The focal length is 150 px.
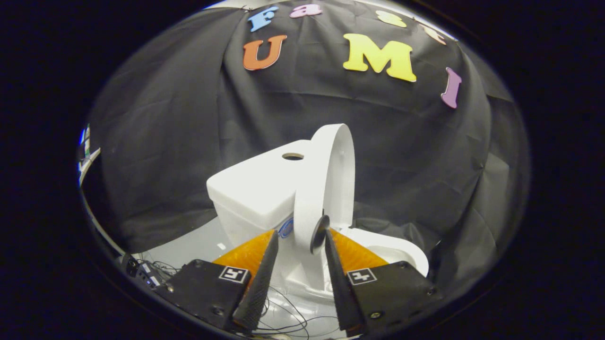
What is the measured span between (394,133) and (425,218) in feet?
2.582

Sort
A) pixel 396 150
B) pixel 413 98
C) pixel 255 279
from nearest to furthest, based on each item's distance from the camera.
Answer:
pixel 255 279 → pixel 413 98 → pixel 396 150

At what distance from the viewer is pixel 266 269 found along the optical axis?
0.076 metres

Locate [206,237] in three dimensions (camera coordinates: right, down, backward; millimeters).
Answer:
(-609, 454, -691)

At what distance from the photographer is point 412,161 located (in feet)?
2.578

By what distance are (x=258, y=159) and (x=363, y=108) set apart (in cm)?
72.3

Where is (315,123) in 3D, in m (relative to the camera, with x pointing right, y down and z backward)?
(0.049, -0.334, -0.874)

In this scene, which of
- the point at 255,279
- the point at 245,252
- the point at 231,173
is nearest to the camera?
the point at 255,279

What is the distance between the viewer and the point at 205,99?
0.739m

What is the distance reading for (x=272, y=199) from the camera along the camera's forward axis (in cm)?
16.3

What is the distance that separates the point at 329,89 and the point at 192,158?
100.6 cm

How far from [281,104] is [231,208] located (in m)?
0.896

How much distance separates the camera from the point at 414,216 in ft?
2.949

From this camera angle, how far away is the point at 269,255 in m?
0.095

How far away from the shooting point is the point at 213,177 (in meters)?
0.180

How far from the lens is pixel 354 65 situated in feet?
1.959

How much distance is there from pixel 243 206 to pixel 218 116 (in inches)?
41.90

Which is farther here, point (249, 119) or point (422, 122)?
point (249, 119)

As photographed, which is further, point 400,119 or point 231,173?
point 400,119

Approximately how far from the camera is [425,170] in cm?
77.1

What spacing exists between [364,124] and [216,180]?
0.819 m

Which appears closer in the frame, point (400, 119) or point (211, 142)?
point (400, 119)

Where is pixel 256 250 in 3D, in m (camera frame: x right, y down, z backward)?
(-0.039, 0.071, -0.100)
